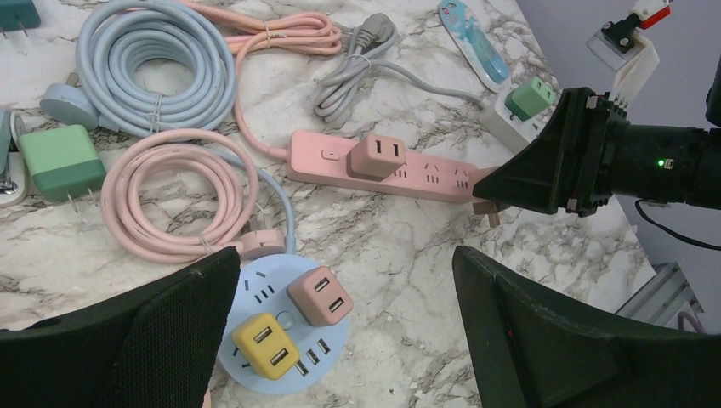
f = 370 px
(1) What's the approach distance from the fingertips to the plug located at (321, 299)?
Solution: About 0.037 meters
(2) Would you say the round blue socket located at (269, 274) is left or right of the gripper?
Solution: Left
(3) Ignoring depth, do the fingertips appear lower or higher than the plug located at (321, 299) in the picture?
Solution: Higher
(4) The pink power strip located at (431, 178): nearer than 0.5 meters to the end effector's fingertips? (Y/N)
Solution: Y
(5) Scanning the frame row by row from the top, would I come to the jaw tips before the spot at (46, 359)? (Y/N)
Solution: Y
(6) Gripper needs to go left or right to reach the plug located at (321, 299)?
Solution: Left
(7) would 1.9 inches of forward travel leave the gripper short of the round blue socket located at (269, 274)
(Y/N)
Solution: Y
